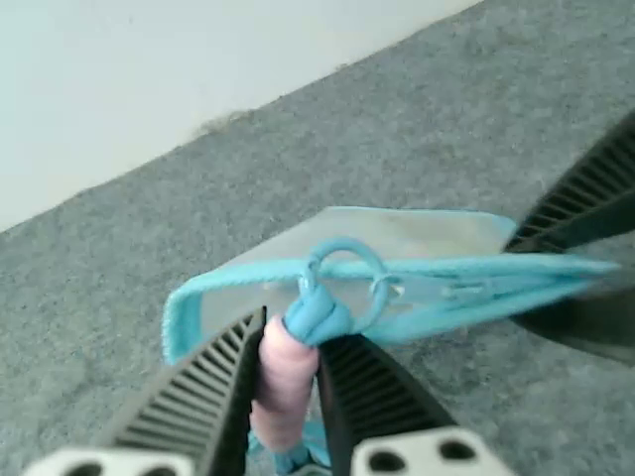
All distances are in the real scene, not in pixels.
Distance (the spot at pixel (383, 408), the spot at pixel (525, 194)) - 23 cm
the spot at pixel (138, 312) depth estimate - 31 cm
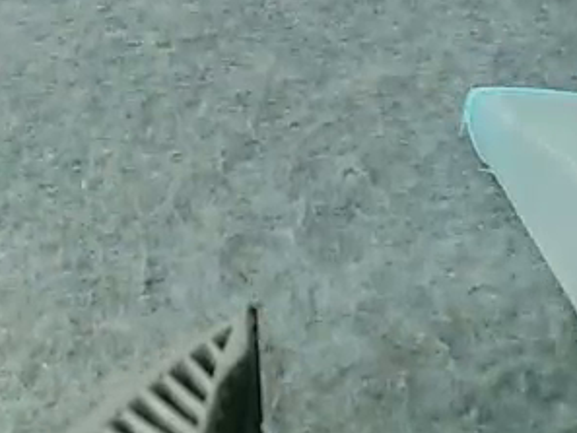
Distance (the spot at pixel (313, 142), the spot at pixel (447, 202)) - 5 cm
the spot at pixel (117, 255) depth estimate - 28 cm
